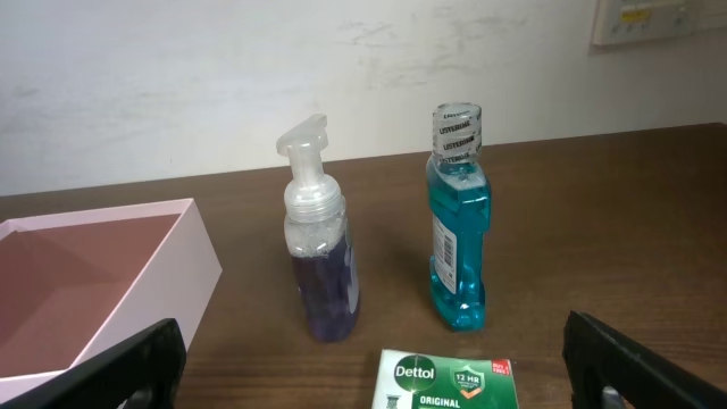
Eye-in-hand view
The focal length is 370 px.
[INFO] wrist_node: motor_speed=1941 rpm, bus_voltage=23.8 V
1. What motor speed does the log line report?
1941 rpm
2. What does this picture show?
A gripper's black fingers reach over a brown wooden-looking table holding a pump bottle of purple liquid, a teal Listerine bottle, a green and white Dettol box and a pale pink open container, with a white wall behind.
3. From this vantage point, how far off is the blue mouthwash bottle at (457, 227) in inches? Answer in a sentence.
The camera is 9.6 inches from the blue mouthwash bottle at (457, 227).
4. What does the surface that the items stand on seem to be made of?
It seems to be made of dark brown wood or a wood-look laminate.
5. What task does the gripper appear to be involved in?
It seems to be getting ready to pick up one of the toiletries on the table, perhaps to put it in the open bin.
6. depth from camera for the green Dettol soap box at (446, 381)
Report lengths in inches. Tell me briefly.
Depth: 9.1 inches.
